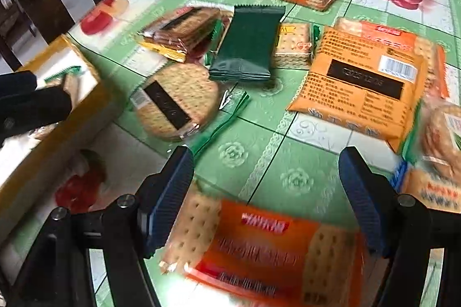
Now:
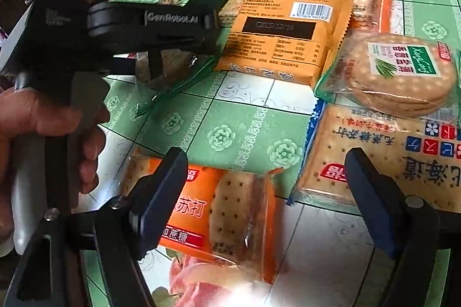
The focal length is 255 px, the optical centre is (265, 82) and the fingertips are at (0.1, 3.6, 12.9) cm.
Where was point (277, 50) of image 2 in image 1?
[366, 104]
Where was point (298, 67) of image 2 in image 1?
[387, 126]
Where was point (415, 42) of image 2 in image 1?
out of view
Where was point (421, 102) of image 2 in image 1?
out of view
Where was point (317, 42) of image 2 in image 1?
[404, 104]
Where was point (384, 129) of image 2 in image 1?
[453, 196]
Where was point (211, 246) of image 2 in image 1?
[303, 297]
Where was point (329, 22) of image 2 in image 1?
[413, 84]
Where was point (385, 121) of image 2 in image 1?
[453, 188]
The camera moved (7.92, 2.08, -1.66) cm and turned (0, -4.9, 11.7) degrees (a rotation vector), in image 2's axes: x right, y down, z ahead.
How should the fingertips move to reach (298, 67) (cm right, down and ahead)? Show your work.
Same point in image 1: (387, 126)
Lens distortion: too large to triangulate
Estimated depth ≈ 16.7 cm
Right of the camera = (x - centre x) × depth / focal length = (298 - 265) × 16.7 / 255 = 2.2 cm
Down from the camera = (y - centre y) × depth / focal length = (67 - 82) × 16.7 / 255 = -1.0 cm
From the fingertips = (right, down, depth) - fingertips = (2.2, -1.0, 16.7) - (0.1, 3.6, 12.9) = (2.1, -4.6, 3.8) cm
Between the fingers? no
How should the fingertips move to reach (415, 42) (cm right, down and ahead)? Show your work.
Same point in image 1: out of view, so can't triangulate
Estimated depth ≈ 15.1 cm
Right of the camera ≈ 10.3 cm
Down from the camera ≈ -2.8 cm
From the fingertips = (right, down, depth) - fingertips = (10.3, -2.8, 15.1) - (0.1, 3.6, 12.9) = (10.2, -6.4, 2.2) cm
Between the fingers? no
